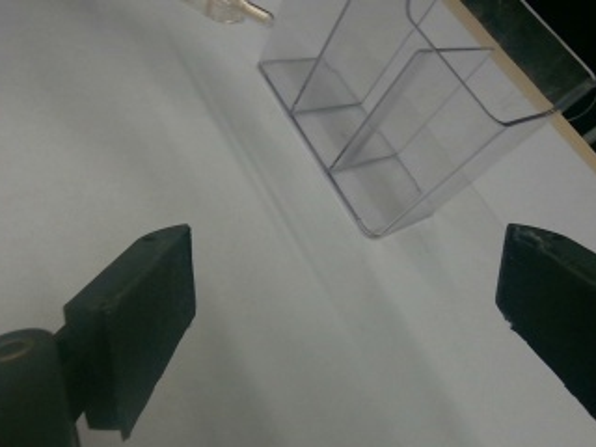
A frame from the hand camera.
Guess how far the point at <582, 28> is from the lens. Report lengths in cm. 143.4 cm
Guess how far the point at <382, 27> is from the lens. Report lengths in cm. 16.0 cm
Guess how far the point at <570, 362> is from the lens. Report lengths in cm. 7.2 cm
Guess how far the point at <488, 356> is from the lens. Report lengths in cm. 19.7 cm
Guess how far the point at <304, 393> is from the lens. Report lengths in cm. 15.3 cm
Guess how far the point at <367, 297> is from the lens. Report lengths in cm. 18.6 cm
